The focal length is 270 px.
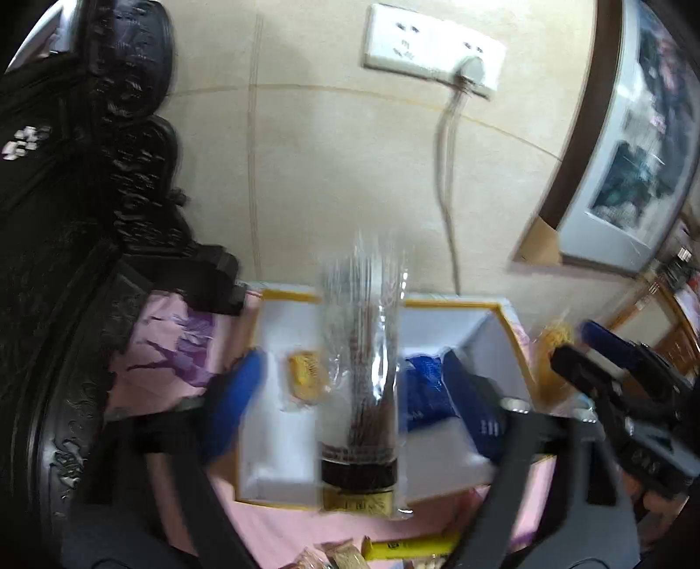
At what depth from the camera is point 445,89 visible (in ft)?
0.862

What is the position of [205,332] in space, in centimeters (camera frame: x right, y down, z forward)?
(-22.6, 8.5, 37.3)

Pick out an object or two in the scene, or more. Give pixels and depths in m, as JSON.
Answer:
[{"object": "blue packet", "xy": [427, 389], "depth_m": 0.336}, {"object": "yellow wrapped snack", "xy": [306, 375], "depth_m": 0.317}, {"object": "pink patterned cloth", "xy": [175, 349], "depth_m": 0.336}]

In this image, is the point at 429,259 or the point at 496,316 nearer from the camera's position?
the point at 496,316

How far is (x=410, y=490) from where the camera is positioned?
0.247 meters

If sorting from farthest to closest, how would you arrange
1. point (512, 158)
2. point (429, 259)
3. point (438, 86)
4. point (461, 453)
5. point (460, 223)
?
1. point (429, 259)
2. point (460, 223)
3. point (512, 158)
4. point (461, 453)
5. point (438, 86)

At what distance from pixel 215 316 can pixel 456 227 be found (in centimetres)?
42.3

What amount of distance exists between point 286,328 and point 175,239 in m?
0.197

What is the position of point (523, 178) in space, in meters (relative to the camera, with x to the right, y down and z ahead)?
(0.282, -0.162, 0.349)

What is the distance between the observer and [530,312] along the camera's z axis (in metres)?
0.608

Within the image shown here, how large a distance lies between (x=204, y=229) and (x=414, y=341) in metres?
0.378

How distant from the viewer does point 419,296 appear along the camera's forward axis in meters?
0.520

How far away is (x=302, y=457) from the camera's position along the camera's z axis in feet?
0.885

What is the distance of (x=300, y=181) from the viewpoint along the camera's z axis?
35.1 centimetres

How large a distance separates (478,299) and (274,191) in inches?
17.74

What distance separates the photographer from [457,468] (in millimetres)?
271

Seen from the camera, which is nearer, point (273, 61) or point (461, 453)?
point (273, 61)

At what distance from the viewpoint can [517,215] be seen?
39.8 centimetres
